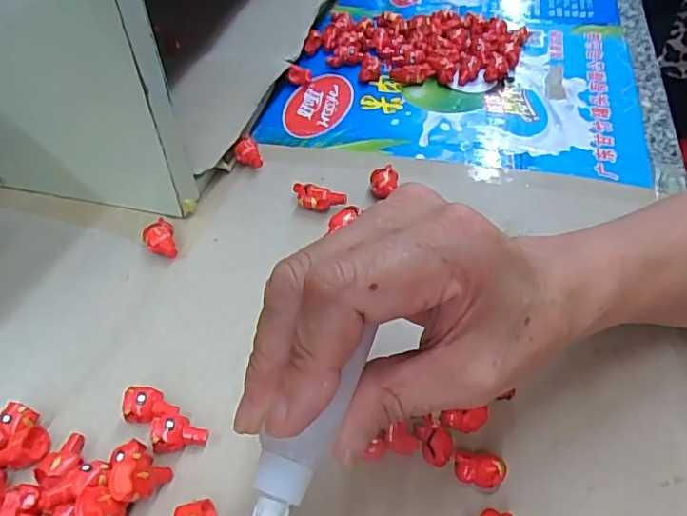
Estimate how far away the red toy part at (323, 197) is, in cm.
36.2
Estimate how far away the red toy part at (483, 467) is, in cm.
23.5
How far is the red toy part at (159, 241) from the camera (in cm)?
34.6
